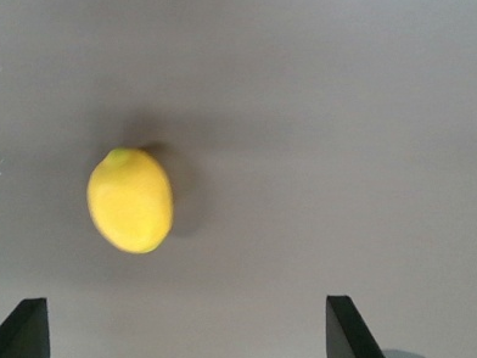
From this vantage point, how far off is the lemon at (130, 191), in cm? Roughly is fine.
37 cm
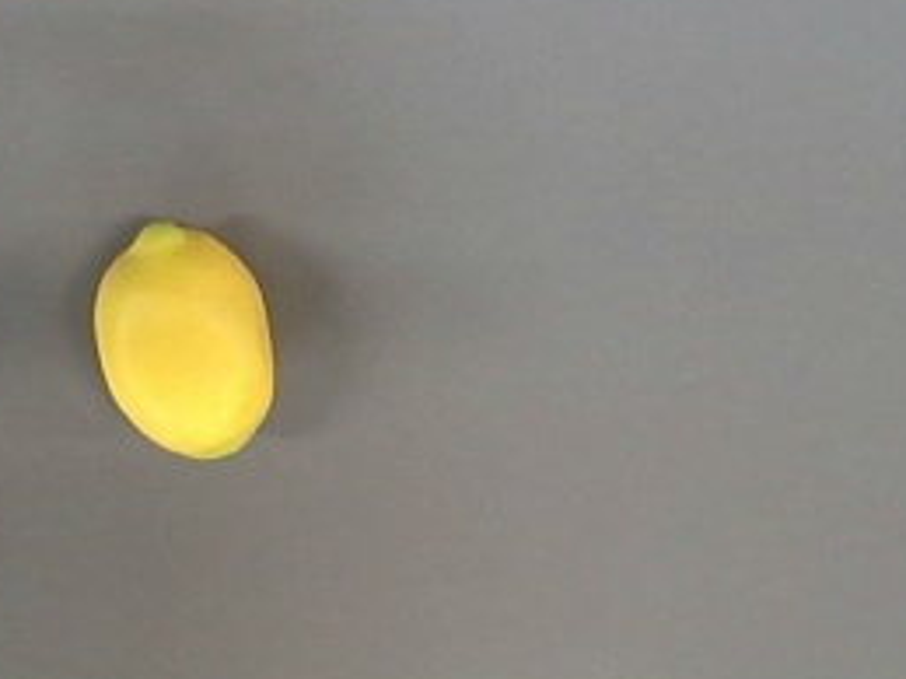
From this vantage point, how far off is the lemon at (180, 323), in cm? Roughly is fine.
48 cm
